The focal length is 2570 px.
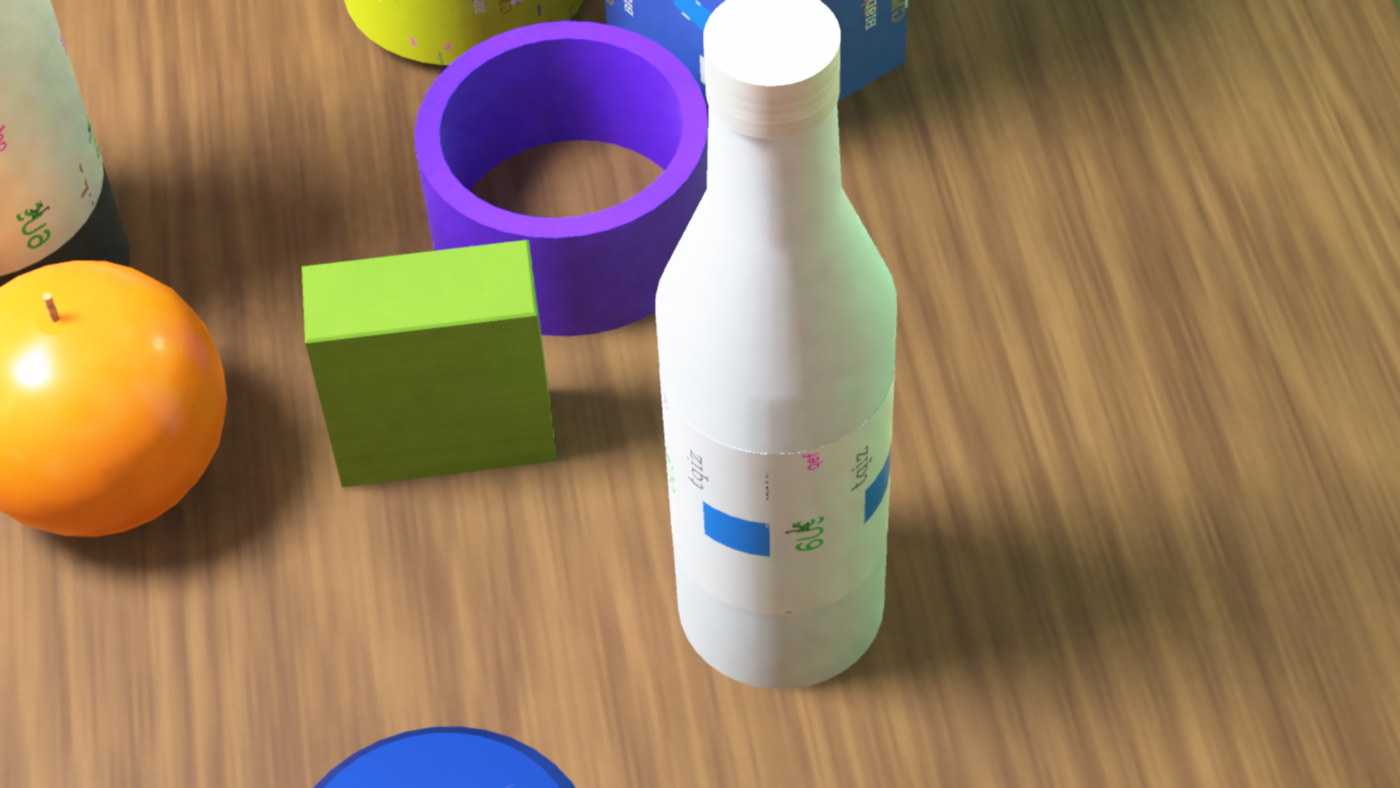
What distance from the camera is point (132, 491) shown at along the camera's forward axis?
28.76 inches

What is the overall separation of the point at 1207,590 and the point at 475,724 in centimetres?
21.5

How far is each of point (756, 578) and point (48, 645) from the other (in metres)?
0.215

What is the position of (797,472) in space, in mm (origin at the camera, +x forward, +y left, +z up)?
(646, -25, -20)

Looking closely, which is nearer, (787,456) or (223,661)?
(787,456)

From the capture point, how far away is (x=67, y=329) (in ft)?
2.369

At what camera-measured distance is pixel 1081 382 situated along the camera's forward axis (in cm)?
79.2

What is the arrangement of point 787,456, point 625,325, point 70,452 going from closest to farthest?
point 787,456 → point 70,452 → point 625,325

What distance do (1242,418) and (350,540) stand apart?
27.2cm

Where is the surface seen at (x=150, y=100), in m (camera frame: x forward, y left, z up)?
(0.878, 0.188, 0.100)

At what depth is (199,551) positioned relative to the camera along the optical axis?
76.6cm

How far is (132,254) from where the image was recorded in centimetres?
83.7

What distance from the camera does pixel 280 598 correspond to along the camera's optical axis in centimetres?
75.5

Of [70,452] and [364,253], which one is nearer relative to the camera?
[70,452]

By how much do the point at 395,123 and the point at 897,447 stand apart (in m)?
0.214

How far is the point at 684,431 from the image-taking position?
651 millimetres

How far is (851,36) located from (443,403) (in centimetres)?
19.8

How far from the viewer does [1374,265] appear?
2.679 feet

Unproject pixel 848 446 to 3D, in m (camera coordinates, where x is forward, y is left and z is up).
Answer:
(0.646, -0.037, -0.013)

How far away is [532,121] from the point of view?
849mm

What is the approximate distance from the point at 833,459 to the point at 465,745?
0.394 ft

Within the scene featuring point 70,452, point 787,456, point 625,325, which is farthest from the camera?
point 625,325
